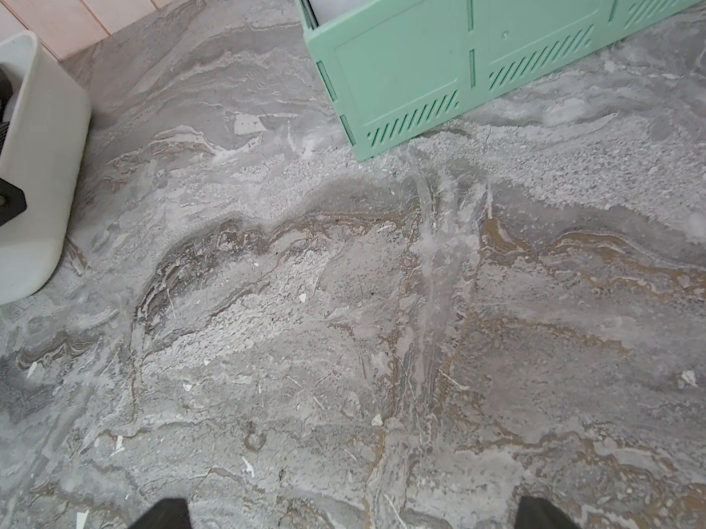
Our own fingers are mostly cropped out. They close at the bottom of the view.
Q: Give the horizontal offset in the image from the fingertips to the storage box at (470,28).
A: Just about 6.0 cm to the right.
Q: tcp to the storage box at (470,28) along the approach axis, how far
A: 18.3 cm.
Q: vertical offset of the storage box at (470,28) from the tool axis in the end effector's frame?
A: Jog 11.7 cm up.
